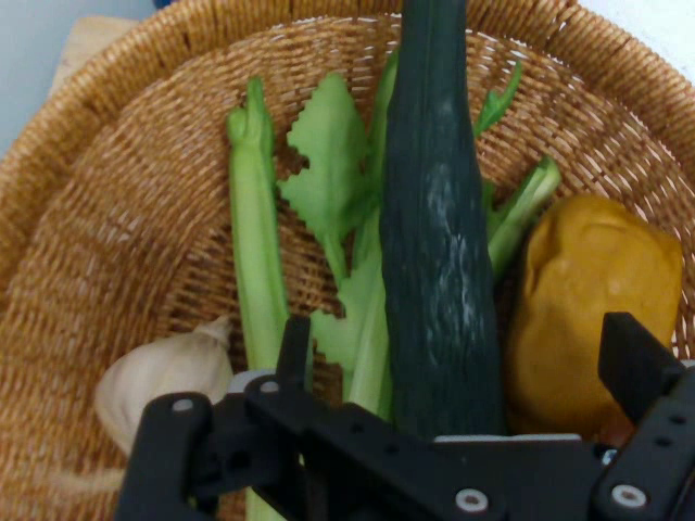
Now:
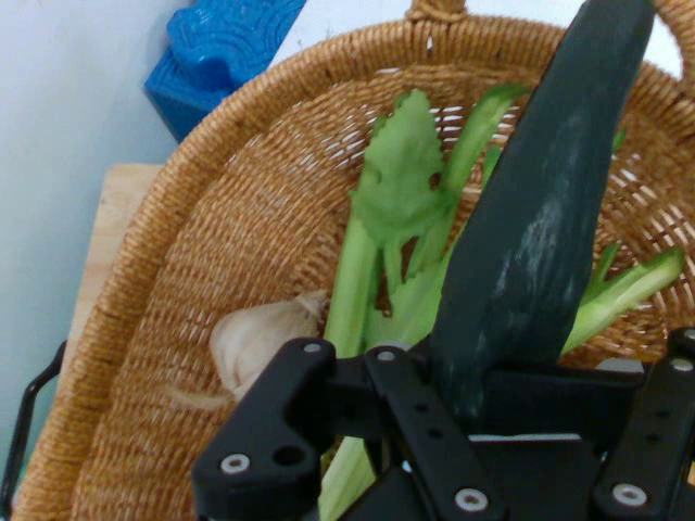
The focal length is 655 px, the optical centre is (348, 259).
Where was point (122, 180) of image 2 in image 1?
[90, 39]
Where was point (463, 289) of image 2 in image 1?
moved
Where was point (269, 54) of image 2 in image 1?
out of view
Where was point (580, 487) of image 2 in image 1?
on the gripper
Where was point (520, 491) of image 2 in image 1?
on the gripper
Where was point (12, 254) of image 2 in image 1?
out of view
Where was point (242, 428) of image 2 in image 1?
on the gripper
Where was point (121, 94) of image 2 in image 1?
out of view
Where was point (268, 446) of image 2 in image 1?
on the gripper
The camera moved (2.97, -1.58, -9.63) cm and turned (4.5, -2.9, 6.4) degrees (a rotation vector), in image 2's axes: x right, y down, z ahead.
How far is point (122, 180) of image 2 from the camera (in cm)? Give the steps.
In image 1: (90, 39)
Lens distortion: small
Without the rotation = (90, 39) rotated by (-4.5, 2.9, -6.4) degrees = (113, 125)
Shift in y = 125 − 180 = -55 px
Pixels from centre = 125 − 259 = -134 px
Depth = (focal length × move down − pixels from centre × move ahead) / shift = (655 × (-1.58) − (-134) × (-9.63)) / (-55) = (-1034.9 − 1290.42) / (-55) = -2325.32 / (-55) = 42.3 cm
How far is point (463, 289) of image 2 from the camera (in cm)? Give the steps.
In image 1: it moved, so can't triangulate
Depth ≈ 15.5 cm
